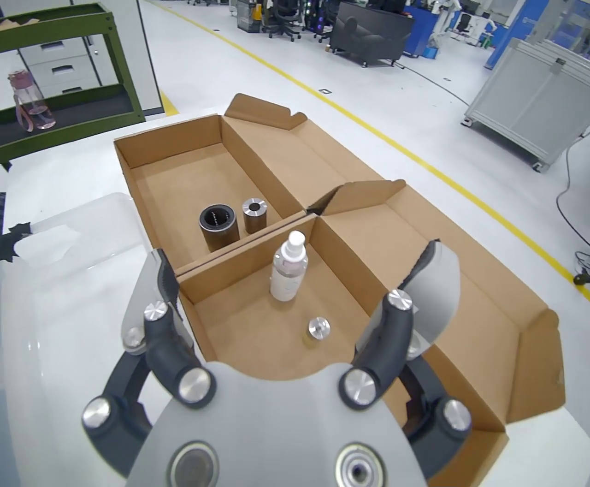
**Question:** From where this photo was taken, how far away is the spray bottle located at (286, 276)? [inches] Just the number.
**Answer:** 10.0

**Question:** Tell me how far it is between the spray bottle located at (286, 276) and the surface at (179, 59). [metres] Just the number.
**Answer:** 3.327

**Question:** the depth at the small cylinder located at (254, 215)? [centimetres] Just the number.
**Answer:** 34.3

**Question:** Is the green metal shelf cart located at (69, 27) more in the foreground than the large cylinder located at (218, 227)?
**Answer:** No

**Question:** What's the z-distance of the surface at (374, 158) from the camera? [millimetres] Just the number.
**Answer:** 1683

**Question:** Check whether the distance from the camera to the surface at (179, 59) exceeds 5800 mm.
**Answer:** No

